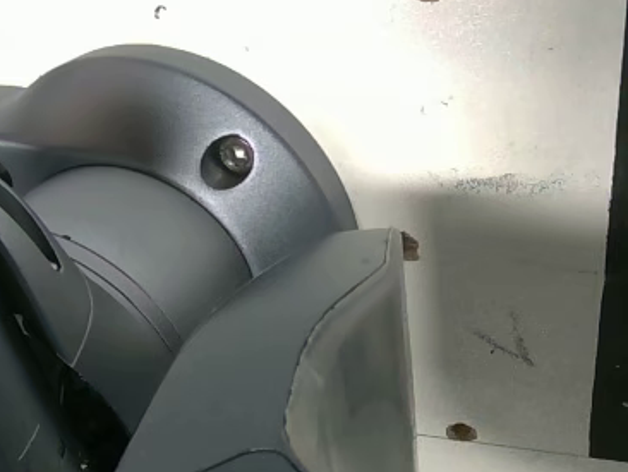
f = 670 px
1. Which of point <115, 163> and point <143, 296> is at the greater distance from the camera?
Point <115, 163>
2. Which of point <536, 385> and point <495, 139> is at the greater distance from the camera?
Point <536, 385>
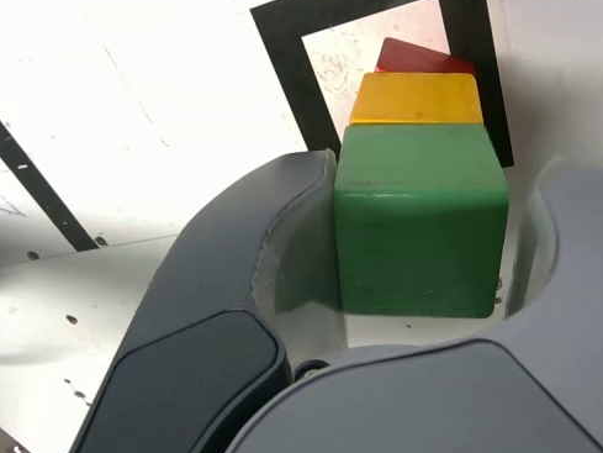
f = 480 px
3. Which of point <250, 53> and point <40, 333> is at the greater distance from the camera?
Point <40, 333>
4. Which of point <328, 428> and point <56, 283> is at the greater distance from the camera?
Point <56, 283>
